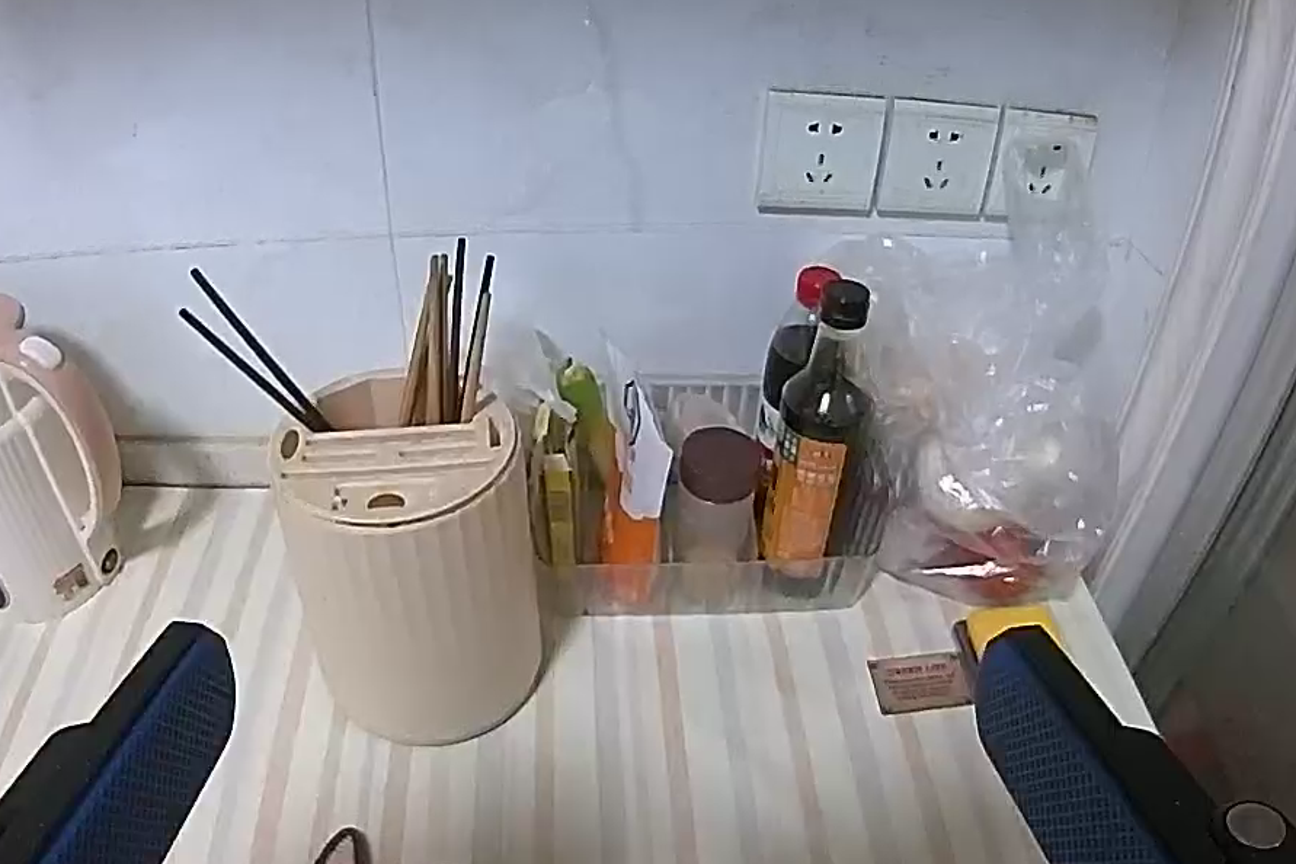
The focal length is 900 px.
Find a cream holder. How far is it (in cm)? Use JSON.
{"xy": [415, 566], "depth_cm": 45.3}
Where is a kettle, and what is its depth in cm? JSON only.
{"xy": [8, 472], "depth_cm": 54.2}
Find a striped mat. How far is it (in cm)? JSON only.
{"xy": [728, 842], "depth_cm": 49.2}
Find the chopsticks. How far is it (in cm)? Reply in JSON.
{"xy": [451, 333], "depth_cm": 52.1}
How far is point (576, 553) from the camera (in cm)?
63.2
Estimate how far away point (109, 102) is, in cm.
55.2
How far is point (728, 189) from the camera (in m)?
0.62
